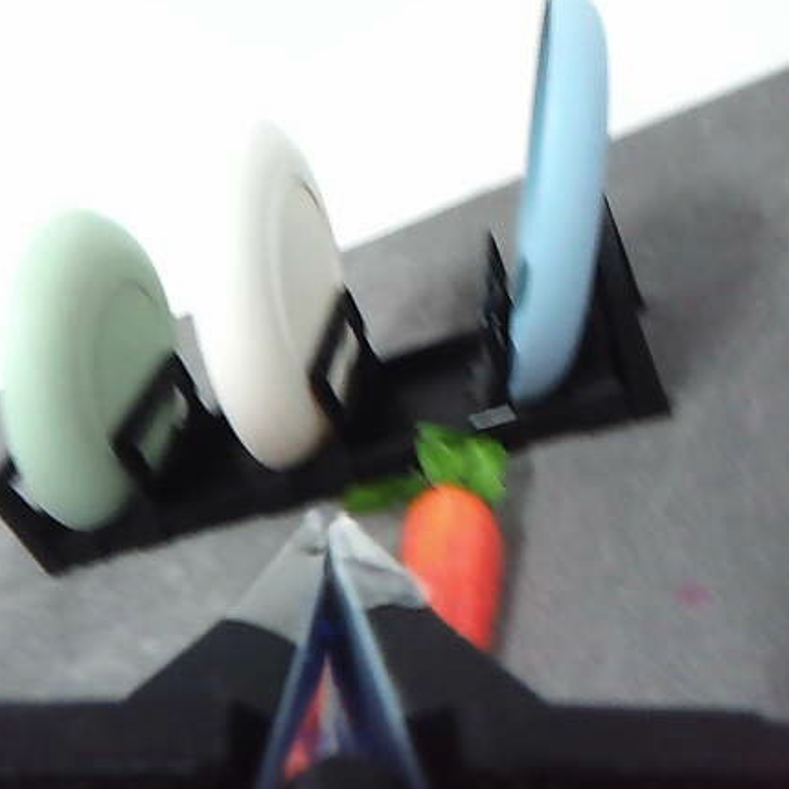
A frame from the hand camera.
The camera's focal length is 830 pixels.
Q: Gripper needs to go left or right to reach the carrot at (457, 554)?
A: right
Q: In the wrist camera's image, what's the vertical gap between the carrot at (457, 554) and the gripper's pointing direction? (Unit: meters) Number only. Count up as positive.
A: -0.116
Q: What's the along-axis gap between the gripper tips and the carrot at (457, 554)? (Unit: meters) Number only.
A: 0.175
